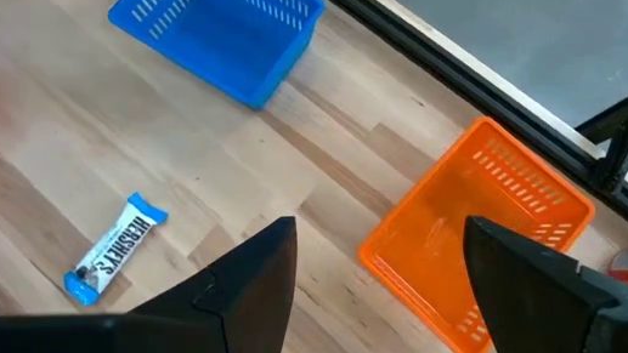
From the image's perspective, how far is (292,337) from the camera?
33.0 centimetres

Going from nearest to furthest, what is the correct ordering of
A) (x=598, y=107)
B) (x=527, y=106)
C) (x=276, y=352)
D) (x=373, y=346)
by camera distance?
(x=276, y=352) → (x=373, y=346) → (x=527, y=106) → (x=598, y=107)

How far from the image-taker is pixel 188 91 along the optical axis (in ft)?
1.271

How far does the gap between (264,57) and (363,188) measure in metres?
0.161

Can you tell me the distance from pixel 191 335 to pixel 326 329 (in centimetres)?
29.9

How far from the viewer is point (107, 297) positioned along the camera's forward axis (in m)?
0.347

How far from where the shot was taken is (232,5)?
40.1cm

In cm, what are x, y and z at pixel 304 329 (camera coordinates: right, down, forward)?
(-0.7, 12.6, 33.0)

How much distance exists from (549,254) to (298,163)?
0.294m

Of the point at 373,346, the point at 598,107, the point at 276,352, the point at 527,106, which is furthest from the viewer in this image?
the point at 598,107

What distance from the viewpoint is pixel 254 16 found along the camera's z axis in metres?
0.397

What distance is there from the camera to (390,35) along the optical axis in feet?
1.241

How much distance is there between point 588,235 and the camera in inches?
13.01

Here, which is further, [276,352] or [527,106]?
[527,106]

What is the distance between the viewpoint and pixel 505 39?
1.319m

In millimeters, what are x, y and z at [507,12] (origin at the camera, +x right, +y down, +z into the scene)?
(696, -592, 1343)

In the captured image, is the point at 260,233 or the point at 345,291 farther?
the point at 345,291

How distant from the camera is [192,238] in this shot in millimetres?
354

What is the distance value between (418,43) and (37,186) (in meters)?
0.377

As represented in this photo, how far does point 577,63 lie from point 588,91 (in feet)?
0.356

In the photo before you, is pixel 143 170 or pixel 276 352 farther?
pixel 143 170

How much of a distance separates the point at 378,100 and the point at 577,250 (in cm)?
22.4

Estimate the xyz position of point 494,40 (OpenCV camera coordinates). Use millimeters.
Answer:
(638, -479, 1320)
